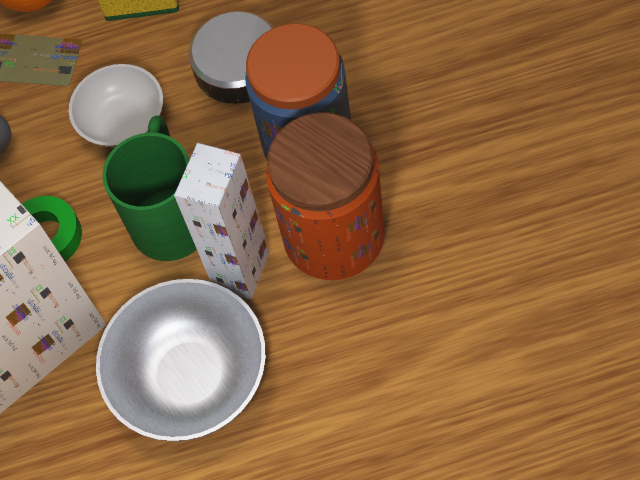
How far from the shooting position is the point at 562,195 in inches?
40.53

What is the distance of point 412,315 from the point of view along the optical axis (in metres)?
0.993

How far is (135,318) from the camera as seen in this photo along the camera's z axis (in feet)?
3.241

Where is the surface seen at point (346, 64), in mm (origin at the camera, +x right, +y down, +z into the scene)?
(25, -163, 1109)

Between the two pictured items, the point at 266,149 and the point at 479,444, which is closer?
the point at 479,444

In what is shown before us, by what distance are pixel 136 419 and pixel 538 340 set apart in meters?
0.331

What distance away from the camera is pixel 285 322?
3.283 feet

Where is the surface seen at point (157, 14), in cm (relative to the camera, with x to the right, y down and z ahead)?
(-15.7, -21.8, 115.2)

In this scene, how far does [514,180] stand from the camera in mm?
1040

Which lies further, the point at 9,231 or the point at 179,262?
the point at 179,262

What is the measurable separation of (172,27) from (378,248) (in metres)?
0.318

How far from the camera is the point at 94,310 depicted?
3.219 feet

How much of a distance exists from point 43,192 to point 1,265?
24.3cm

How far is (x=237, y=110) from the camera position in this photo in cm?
109.7

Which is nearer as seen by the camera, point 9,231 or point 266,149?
point 9,231

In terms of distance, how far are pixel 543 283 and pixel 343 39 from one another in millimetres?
306

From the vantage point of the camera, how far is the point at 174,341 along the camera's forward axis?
3.273ft
